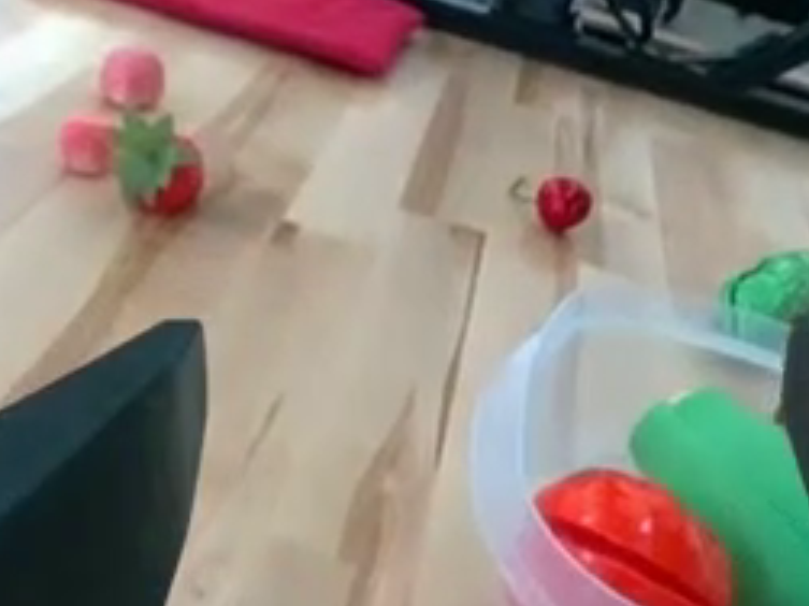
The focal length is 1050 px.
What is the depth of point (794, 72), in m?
0.885
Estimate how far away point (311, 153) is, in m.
0.549
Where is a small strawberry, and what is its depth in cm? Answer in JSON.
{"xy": [156, 156], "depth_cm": 45.2}
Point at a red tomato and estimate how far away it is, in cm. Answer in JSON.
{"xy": [630, 533], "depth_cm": 26.3}
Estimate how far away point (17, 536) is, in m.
0.065
